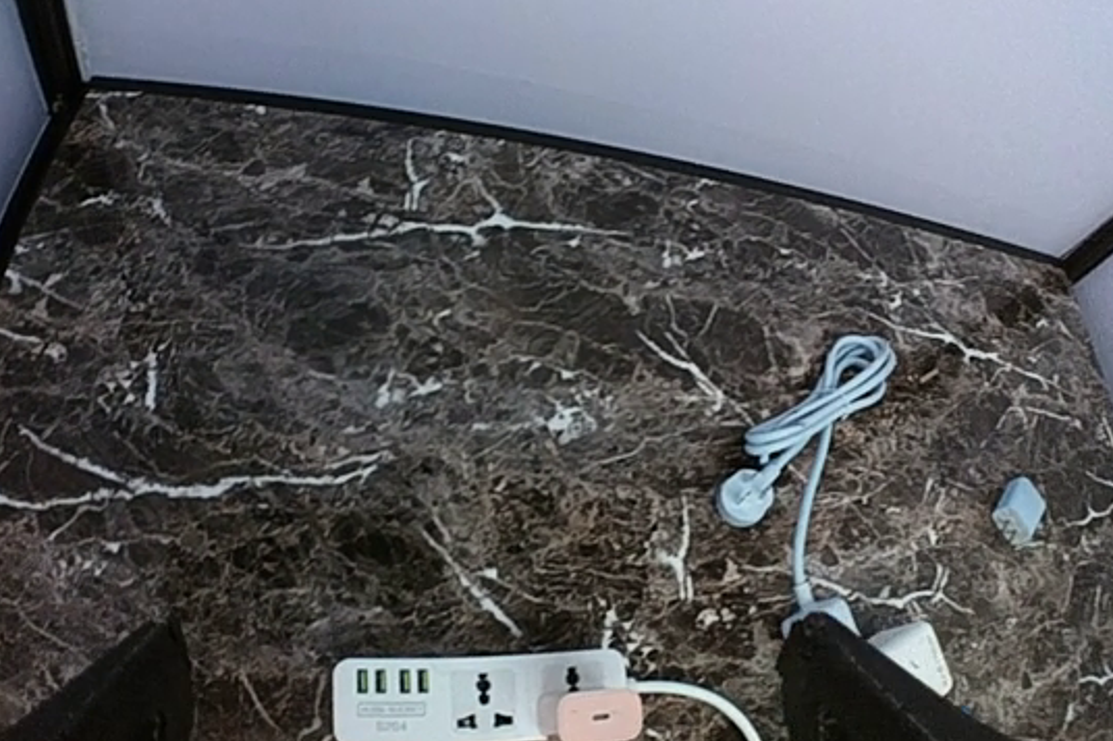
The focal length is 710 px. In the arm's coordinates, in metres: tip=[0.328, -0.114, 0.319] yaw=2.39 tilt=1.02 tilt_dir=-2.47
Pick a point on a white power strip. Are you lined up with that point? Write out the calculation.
White power strip: at (397, 704)
Spot straight below the gripper: (361, 696)
Gap right in the picture ≈ 0.019 m
Gap up in the picture ≈ -0.003 m
Picture right, in the arm's axes = (cos(yaw), sin(yaw)) = (cos(2.39), sin(2.39)) = (-0.731, 0.683)
Picture up, in the arm's axes = (-sin(yaw), cos(yaw)) = (-0.683, -0.731)
Move = gap right * picture right + gap up * picture up = 0.019 * (-0.731, 0.683) + (-0.003) * (-0.683, -0.731) = (-0.012, 0.015) m
Goal = tip + move = (0.328, -0.114) + (-0.012, 0.015) = (0.316, -0.099) m
Length of the move = sqrt((-0.012)^2 + 0.015^2) = 0.019 m
Lined up (within 0.02 m)? 0.019 < 0.02, so yes
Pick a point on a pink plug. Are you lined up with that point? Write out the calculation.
Pink plug: at (601, 717)
Spot straight below the gripper: (361, 696)
Gap right in the picture ≈ 0.112 m
Gap up in the picture ≈ -0.012 m
Picture right, in the arm's axes = (cos(yaw), sin(yaw)) = (cos(2.39), sin(2.39)) = (-0.731, 0.683)
Picture up, in the arm's axes = (-sin(yaw), cos(yaw)) = (-0.683, -0.731)
Move = gap right * picture right + gap up * picture up = 0.112 * (-0.731, 0.683) + (-0.012) * (-0.683, -0.731) = (-0.074, 0.085) m
Goal = tip + move = (0.328, -0.114) + (-0.074, 0.085) = (0.254, -0.029) m
Length of the move = sqrt((-0.074)^2 + 0.085^2) = 0.113 m
Lined up (within 0.02 m)? 0.113 >= 0.02, so no
